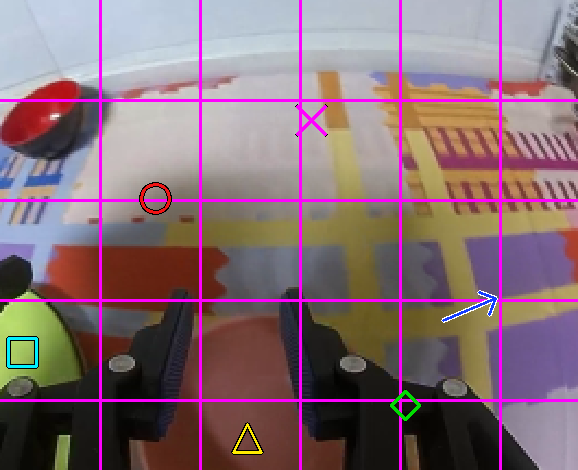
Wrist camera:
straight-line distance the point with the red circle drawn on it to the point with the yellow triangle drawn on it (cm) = 22.9
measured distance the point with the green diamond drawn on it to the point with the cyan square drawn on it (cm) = 29.5
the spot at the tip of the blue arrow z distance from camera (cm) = 25.2
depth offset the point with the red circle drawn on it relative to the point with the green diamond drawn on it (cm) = 23.7
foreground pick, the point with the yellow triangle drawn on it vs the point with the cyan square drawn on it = point with the yellow triangle drawn on it
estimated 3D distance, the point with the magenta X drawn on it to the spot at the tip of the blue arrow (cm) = 25.5
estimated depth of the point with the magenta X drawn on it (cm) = 36.0
